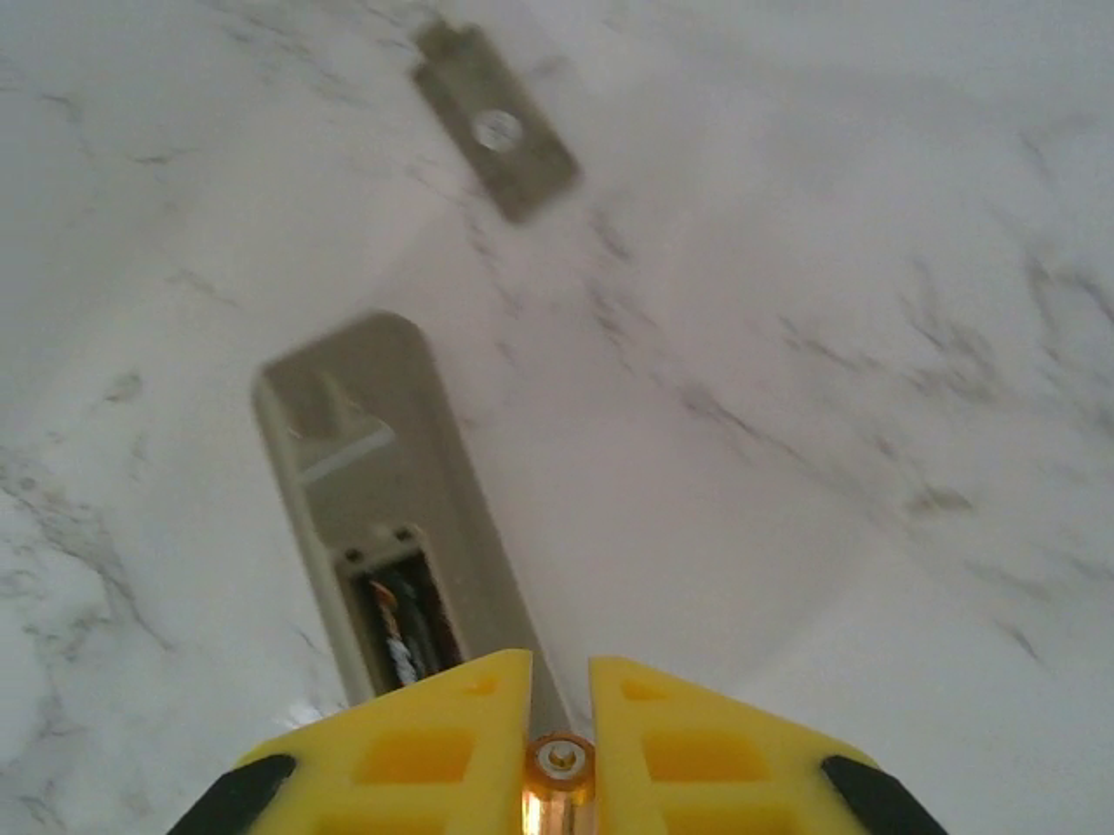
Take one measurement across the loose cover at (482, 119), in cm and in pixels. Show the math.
Physical size ≈ 2.4 cm
Endpoints: (453, 139), (526, 90)
Size in the image = √((526 - 453)² + (139 - 90)²) = 88 px
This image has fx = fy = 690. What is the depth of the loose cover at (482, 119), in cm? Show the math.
Depth = focal length × physical size / size in the image = 690 × 2.4 / 88 = 18.8 cm
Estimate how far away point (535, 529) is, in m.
0.17
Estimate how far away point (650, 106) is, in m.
0.18
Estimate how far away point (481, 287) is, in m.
0.18
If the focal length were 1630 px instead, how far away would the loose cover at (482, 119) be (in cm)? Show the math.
Depth = focal length × physical size / size in the image = 1630 × 2.4 / 88 = 44.5 cm
